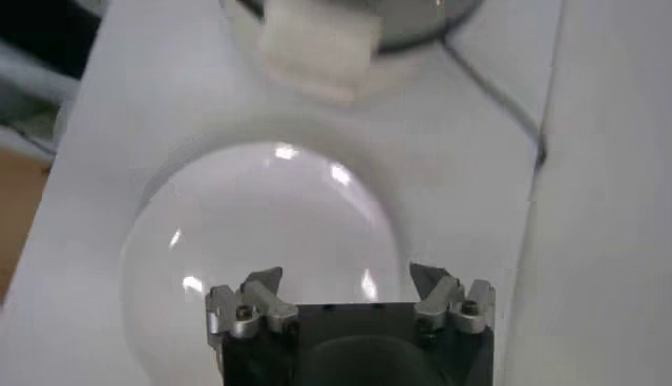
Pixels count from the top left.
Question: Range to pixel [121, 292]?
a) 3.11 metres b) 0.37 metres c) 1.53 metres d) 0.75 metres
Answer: b)

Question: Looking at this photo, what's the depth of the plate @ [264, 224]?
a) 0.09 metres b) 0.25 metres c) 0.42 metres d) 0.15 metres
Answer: c)

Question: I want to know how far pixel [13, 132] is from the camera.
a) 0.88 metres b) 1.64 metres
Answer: a)

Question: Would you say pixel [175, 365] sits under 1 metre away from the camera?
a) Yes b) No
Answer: a)

